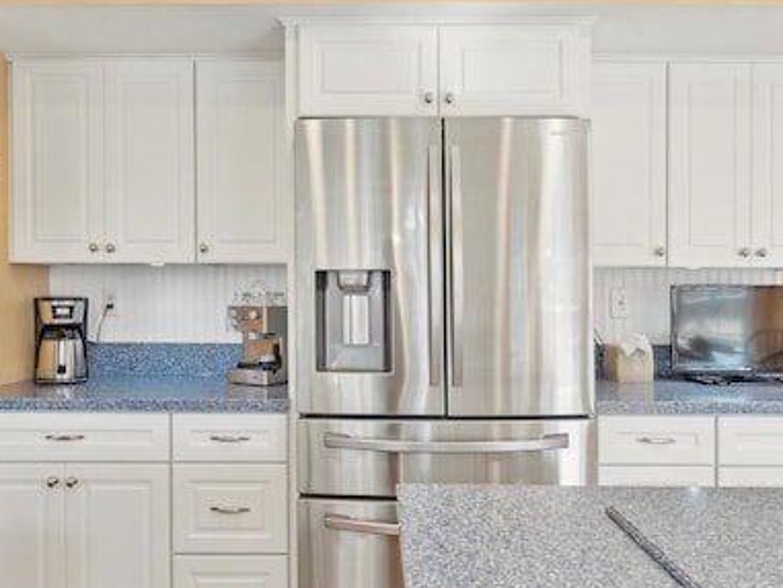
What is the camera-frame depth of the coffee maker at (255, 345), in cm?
277.9
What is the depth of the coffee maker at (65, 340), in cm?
284.0
